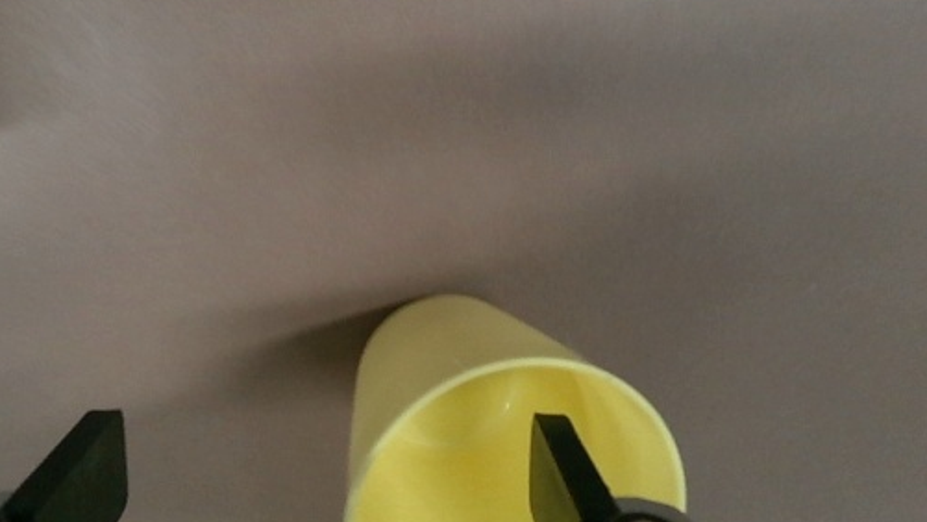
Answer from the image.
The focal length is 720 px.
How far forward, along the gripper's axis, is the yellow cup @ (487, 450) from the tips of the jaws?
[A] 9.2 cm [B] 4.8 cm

B

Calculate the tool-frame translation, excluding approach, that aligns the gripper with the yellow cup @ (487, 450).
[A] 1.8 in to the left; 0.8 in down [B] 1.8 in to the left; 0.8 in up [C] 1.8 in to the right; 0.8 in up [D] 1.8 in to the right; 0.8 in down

D

